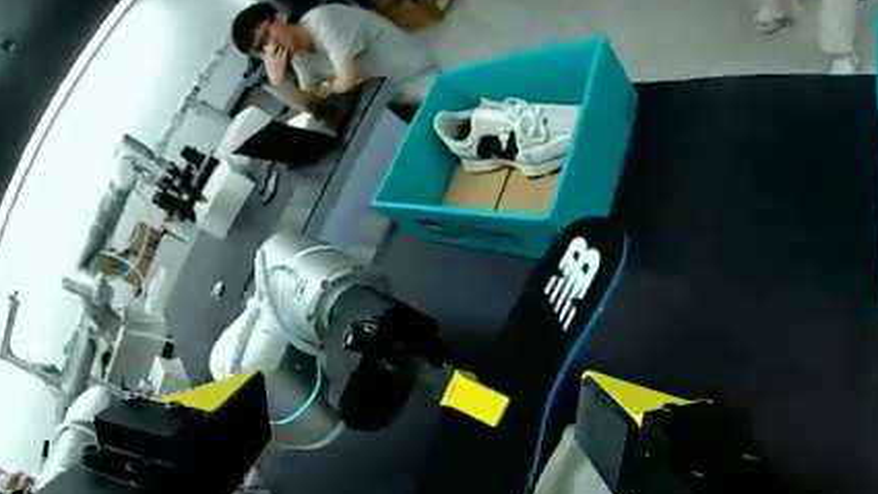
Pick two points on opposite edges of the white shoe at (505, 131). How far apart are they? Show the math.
Real size ≈ 11.2 cm
Endpoints: (503, 166), (508, 100)
Size in the image = √((508 - 503)² + (166 - 100)²) = 66 px
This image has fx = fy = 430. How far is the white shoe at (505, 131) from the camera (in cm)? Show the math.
Depth = focal length × real size / size in the image = 430 × 11.2 / 66 = 73.0 cm
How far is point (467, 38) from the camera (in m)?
2.854
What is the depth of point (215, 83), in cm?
403.5
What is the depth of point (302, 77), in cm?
173.7
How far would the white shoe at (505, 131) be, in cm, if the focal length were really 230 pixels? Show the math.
Depth = focal length × real size / size in the image = 230 × 11.2 / 66 = 39.0 cm
